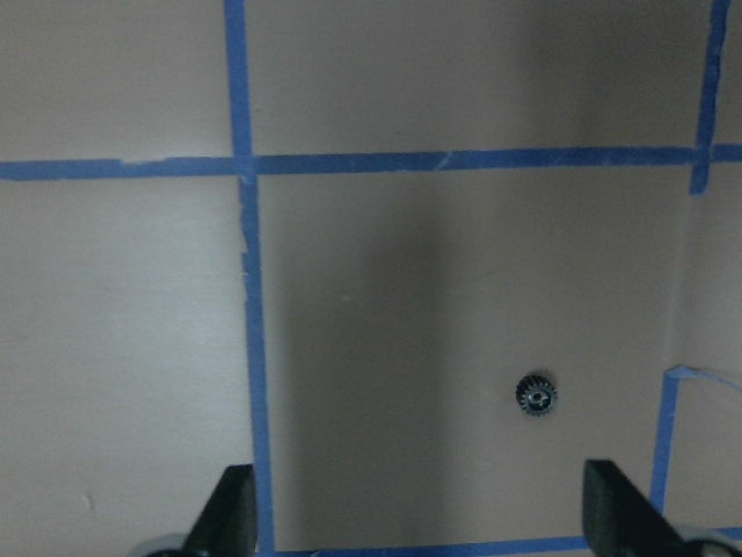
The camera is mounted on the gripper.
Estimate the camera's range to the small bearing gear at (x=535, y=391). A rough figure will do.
approx. 31 cm
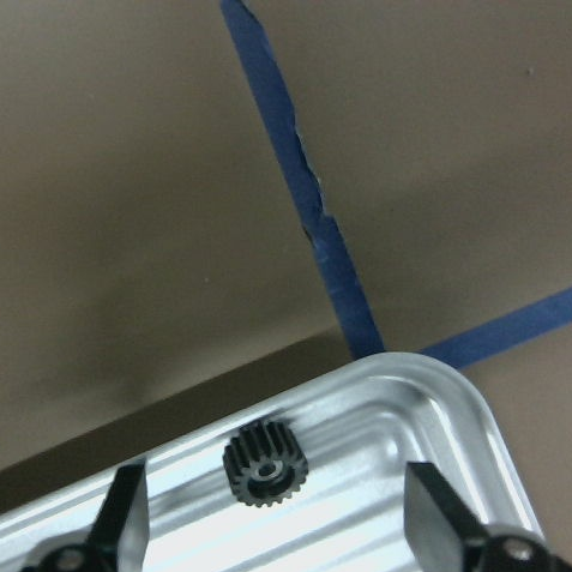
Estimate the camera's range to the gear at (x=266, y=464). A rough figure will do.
approx. 15 cm
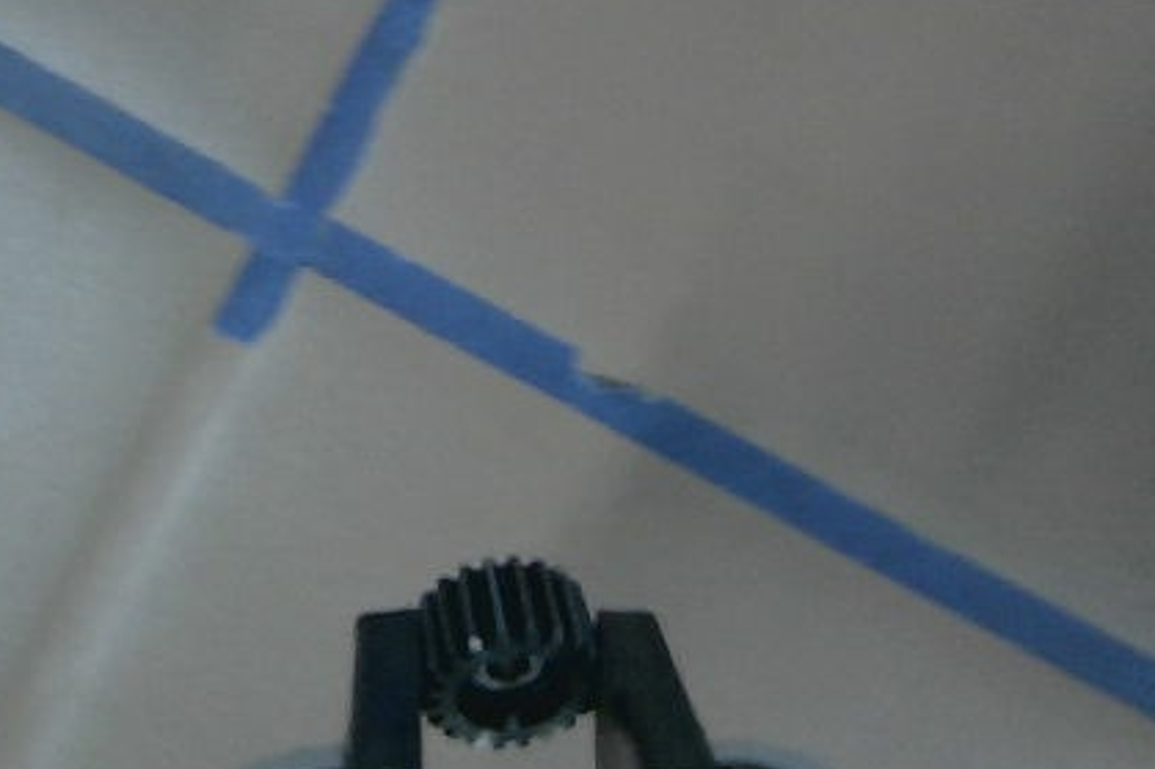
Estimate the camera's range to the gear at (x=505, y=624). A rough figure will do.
approx. 15 cm
